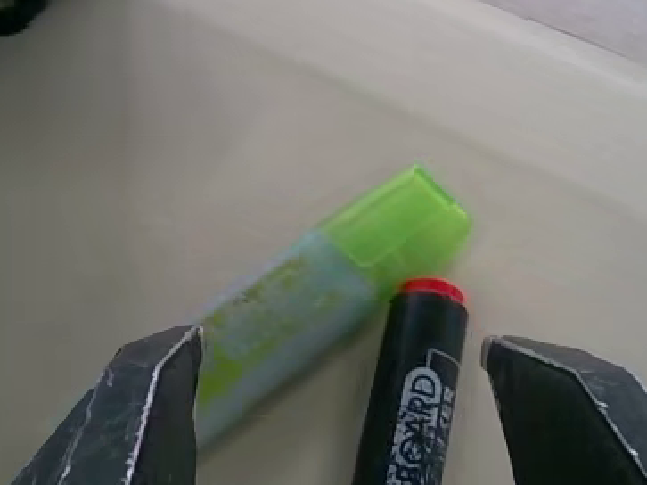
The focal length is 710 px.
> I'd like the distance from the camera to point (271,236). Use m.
~0.171 m
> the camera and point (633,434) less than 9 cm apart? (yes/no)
Yes
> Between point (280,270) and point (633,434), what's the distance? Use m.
~0.101 m
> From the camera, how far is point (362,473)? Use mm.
~141 mm
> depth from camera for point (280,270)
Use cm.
~16.0 cm
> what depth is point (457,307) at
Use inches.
~6.2 in
